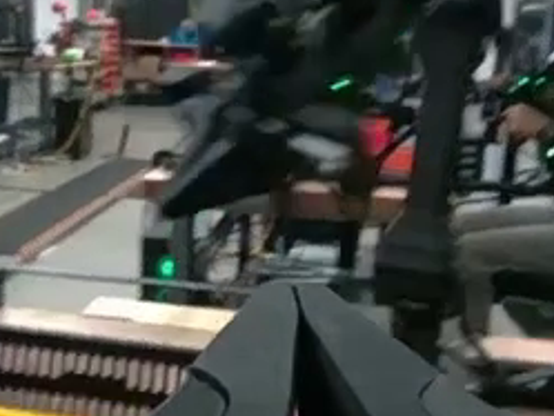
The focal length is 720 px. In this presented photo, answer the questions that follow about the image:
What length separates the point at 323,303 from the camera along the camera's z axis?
0.313ft

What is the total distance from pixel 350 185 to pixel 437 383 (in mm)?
369

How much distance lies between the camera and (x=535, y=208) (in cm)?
211.5

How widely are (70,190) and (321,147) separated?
477.3 cm

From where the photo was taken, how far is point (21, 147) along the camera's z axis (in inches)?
224.26

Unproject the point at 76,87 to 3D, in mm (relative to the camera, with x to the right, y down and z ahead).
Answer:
(-1613, -965, 5684)

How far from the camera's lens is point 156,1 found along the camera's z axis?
5.476 meters

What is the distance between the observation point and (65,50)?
18.132 ft

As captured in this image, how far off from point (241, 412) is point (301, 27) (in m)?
0.395

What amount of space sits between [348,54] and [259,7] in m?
0.063

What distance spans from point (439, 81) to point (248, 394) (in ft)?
1.472

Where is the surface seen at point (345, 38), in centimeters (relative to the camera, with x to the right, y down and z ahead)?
(4.2, -10.5, 44.7)

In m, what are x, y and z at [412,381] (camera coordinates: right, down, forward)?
(0.013, 0.017, 0.073)

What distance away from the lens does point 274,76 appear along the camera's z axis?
0.460 m

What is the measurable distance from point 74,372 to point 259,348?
0.329m

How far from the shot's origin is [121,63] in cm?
568.4

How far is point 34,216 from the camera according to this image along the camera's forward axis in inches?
169.60

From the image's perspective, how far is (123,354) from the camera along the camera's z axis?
37.8cm
